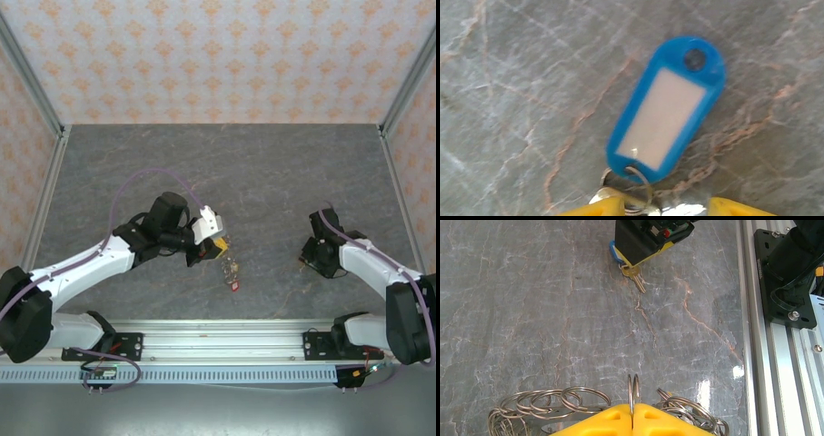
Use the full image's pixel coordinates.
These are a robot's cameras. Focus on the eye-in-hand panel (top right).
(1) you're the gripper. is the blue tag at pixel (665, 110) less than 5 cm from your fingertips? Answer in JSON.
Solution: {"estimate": true}
